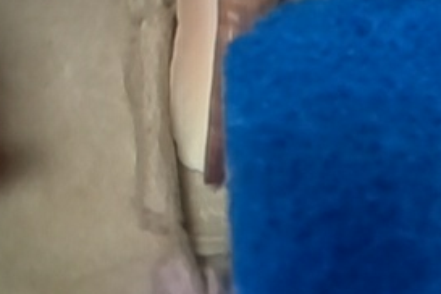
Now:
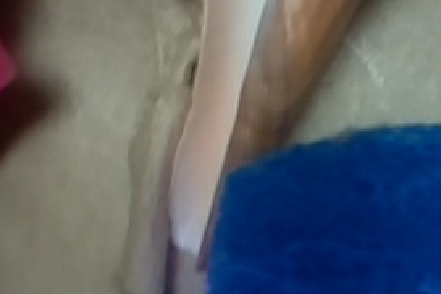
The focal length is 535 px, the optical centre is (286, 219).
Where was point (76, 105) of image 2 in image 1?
[63, 60]
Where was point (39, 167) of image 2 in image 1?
[41, 124]
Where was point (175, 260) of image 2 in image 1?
[186, 179]
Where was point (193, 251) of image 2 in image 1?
[200, 167]
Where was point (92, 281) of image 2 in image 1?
[114, 220]
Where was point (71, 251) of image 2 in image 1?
[88, 196]
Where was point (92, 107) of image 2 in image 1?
[78, 56]
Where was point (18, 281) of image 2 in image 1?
[45, 238]
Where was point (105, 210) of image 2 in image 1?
[111, 149]
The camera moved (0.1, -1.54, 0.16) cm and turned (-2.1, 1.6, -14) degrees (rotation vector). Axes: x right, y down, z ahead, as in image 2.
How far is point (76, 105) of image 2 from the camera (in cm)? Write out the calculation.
Match in image 1: (63, 60)
Lens distortion: too large to triangulate
Depth by eye ≈ 6.2 cm
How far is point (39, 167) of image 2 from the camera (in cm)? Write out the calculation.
Match in image 1: (41, 124)
Lens distortion: small
Without the rotation = (41, 124) rotated by (2.1, -1.6, 14) degrees = (54, 43)
Shift in y = 43 − 167 = -124 px
Pixels from centre = 43 − 219 = -176 px
Depth = (focal length × move down − pixels from centre × move ahead) / shift = (535 × (-1.54) − (-176) × 0.16) / (-124) = (-823.9 − (-28.16)) / (-124) = -795.74 / (-124) = 6.4 cm
